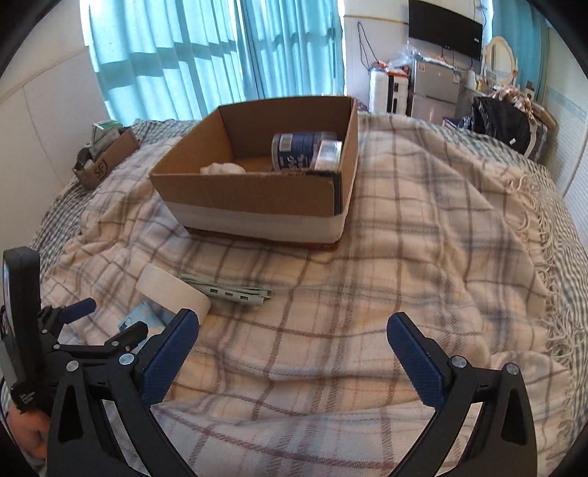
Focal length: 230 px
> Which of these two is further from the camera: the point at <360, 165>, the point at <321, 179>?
the point at <360, 165>
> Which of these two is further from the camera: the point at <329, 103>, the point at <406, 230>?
the point at <329, 103>
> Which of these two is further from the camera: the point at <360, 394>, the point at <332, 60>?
the point at <332, 60>
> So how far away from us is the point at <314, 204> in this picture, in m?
approx. 0.191 m
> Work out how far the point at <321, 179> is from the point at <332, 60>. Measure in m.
approx. 2.223 m
